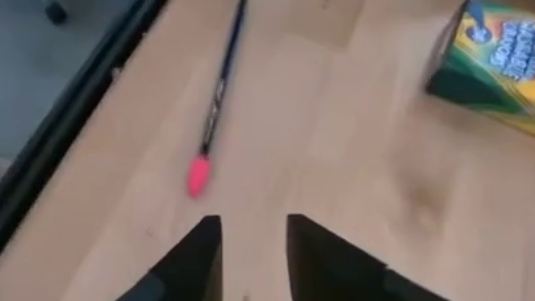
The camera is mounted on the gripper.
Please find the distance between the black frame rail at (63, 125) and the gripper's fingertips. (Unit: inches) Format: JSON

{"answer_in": 8.6}

